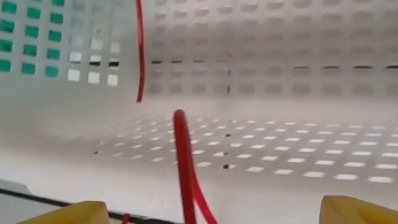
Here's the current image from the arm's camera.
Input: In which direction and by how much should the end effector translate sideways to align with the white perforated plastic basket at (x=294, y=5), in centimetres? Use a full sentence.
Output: I need to move sideways to line up with the white perforated plastic basket at (x=294, y=5), and the move is 4.9 centimetres to the right.
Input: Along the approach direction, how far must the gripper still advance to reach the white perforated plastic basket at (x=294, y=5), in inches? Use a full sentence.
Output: Projected onto the approach axis, the distance from the fingertips to the white perforated plastic basket at (x=294, y=5) comes to 6.8 inches.
